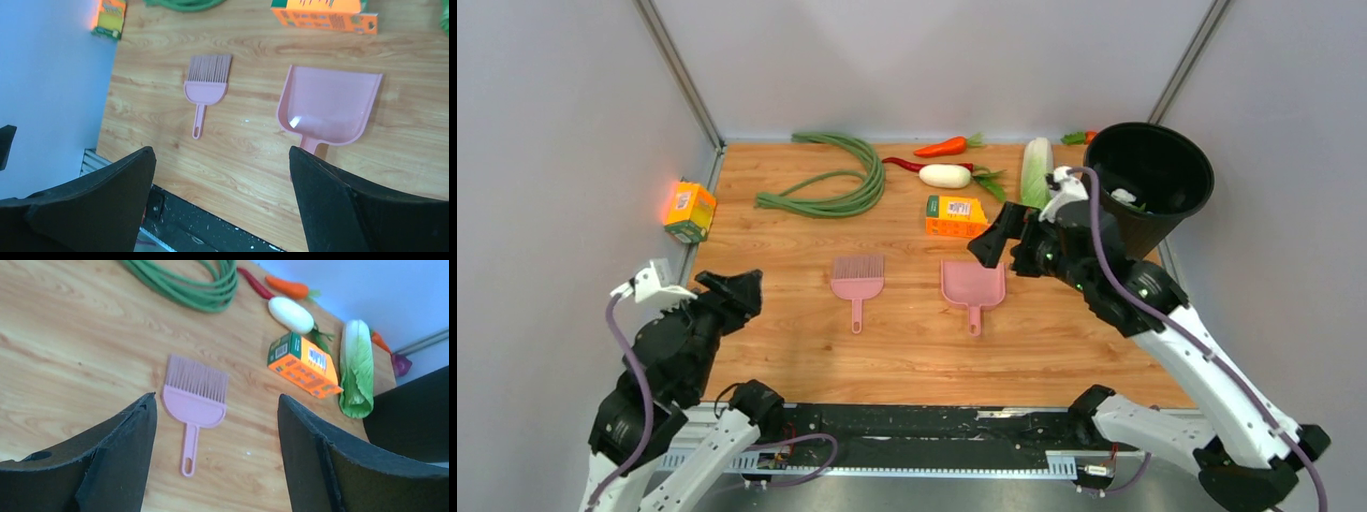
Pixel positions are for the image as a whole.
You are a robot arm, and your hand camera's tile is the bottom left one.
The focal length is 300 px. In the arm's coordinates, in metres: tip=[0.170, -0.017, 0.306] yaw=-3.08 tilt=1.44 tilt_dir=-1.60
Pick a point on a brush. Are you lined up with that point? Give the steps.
Brush: pixel (194, 400)
Going straight down, the gripper lands at: (90, 479)
Offset right in the image ≈ 0.139 m
Offset up in the image ≈ 0.137 m
Image right, in the arm's axes = (cos(yaw), sin(yaw)) = (cos(-3.08), sin(-3.08)) = (-0.998, -0.062)
Image up, in the arm's axes = (-sin(yaw), cos(yaw)) = (0.062, -0.998)
Move = offset right × image right + offset up × image up = 0.139 × (-0.998, -0.062) + 0.137 × (0.062, -0.998) = (-0.130, -0.145) m
Target = tip + move = (0.170, -0.017) + (-0.130, -0.145) = (0.040, -0.162) m
Distance to move = √((-0.130)² + (-0.145)²) = 0.195 m
Lined up (within 0.02 m)? 0.195 ≥ 0.02, so no
